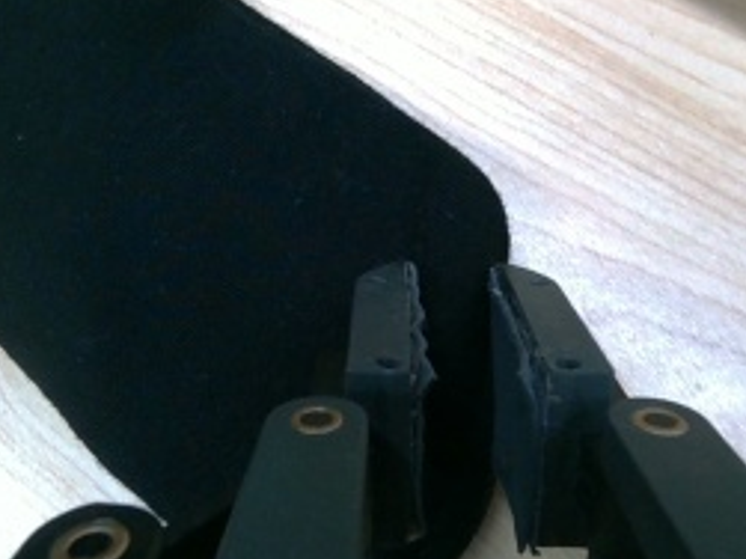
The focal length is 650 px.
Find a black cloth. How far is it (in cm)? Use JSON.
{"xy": [147, 179], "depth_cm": 11.6}
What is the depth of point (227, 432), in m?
0.102
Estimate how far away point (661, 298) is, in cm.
11.2
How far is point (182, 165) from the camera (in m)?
0.115
